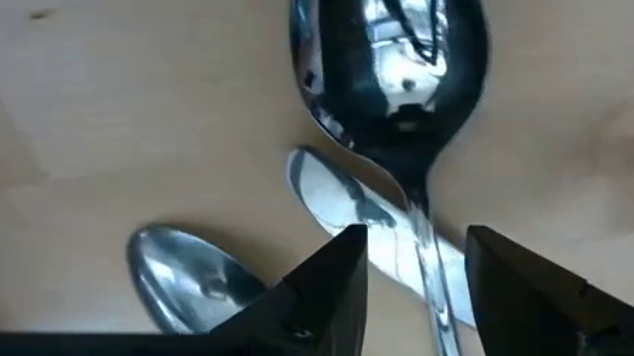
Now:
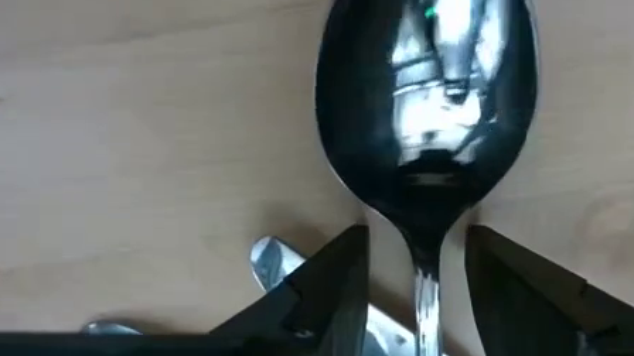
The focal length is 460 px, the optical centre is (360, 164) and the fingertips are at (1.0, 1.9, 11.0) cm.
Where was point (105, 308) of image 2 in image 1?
[153, 215]
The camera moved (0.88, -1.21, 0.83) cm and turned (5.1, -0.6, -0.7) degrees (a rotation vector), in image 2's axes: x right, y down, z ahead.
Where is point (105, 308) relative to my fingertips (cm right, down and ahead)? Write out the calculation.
Same point in image 1: (153, 215)
Lens distortion: small
Without the rotation = (153, 215) rotated by (-5.1, 0.6, 0.7) degrees = (155, 254)
Disparity in y = 254 − 308 = -54 px
Pixels from centre = 254 − 164 = 90 px
Depth = (focal length × move down − pixels from centre × move ahead) / disparity = (460 × (-1.21) − 90 × 0.83) / (-54) = (-556.6 − 74.7) / (-54) = -631.3 / (-54) = 11.7 cm
Right of the camera = (x − centre x) × depth / focal length = (105 − 360) × 11.7 / 460 = -6.5 cm
Down from the camera = (y − centre y) × depth / focal length = (308 − 164) × 11.7 / 460 = 3.7 cm
From the fingertips = (right, down, depth) − fingertips = (-6.5, 3.7, 11.7) − (1.0, 1.9, 11.0) = (-7.5, 1.8, 0.7) cm
Between the fingers? no
